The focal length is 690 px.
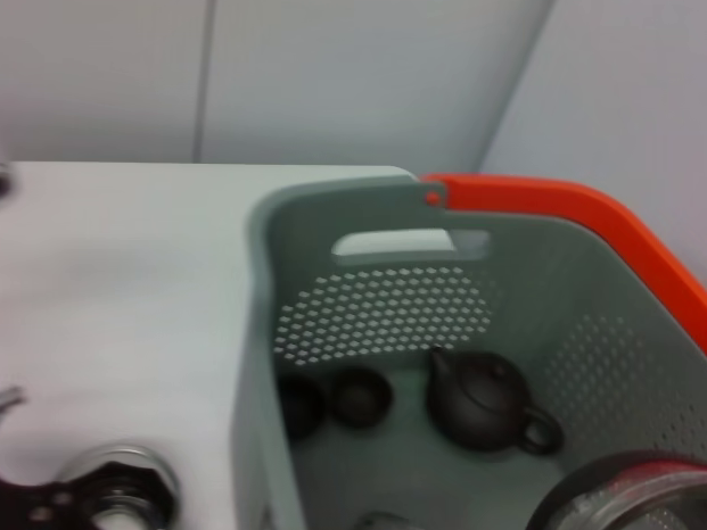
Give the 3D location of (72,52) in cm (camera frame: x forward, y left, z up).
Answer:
(62.4, 25.0, 18.9)

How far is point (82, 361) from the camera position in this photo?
19.56 inches

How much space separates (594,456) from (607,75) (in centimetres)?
34.8

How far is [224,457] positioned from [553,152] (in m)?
0.462

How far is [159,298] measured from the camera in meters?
0.555

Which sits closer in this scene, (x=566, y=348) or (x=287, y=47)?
(x=566, y=348)

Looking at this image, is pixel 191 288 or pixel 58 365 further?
pixel 191 288

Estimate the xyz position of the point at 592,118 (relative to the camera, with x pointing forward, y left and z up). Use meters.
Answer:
(0.660, -0.228, 0.139)

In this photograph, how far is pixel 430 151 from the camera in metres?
0.823

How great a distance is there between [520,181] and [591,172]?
0.259 m

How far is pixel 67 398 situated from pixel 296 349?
15.7cm

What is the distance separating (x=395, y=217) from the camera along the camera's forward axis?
42.8 cm

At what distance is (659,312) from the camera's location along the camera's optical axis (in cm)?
42.5

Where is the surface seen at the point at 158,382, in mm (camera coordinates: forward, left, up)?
(497, 139, -84)

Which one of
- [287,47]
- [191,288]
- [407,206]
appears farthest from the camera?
[287,47]

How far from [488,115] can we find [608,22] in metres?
0.200

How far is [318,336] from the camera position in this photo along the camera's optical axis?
48.4 cm

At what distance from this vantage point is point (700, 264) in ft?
1.826

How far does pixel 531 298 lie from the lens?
1.669 ft

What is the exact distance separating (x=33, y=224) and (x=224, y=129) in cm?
22.0

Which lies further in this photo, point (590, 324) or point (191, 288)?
point (191, 288)

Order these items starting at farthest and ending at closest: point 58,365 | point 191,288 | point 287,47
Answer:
point 287,47 > point 191,288 > point 58,365

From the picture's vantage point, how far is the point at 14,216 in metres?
0.586
